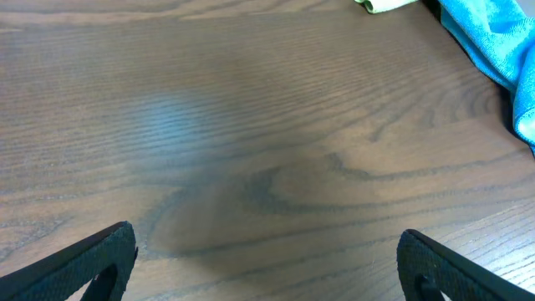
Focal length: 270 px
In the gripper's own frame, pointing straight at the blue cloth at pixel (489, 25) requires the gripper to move up.
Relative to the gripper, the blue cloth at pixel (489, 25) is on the right.
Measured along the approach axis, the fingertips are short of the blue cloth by 293mm.
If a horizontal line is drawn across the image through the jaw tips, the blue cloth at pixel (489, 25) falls above it.
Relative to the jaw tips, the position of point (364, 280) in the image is lower.
